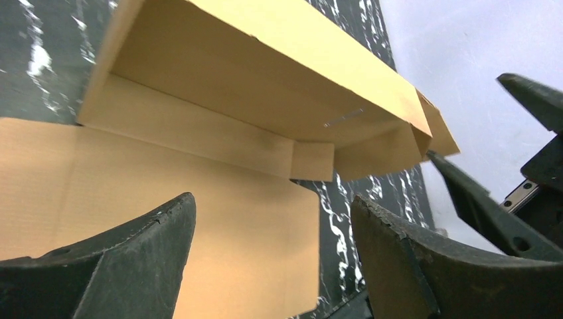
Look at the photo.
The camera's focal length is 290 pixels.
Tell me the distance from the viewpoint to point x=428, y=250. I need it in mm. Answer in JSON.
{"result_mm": 73}
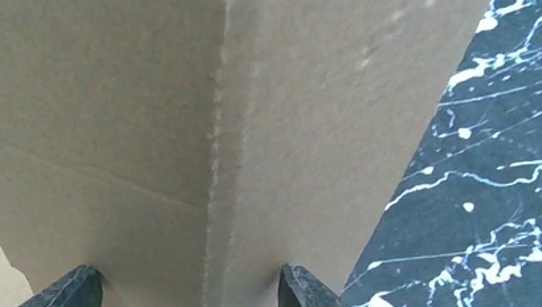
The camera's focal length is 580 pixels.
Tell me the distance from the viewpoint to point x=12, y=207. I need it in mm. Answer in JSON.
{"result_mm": 134}
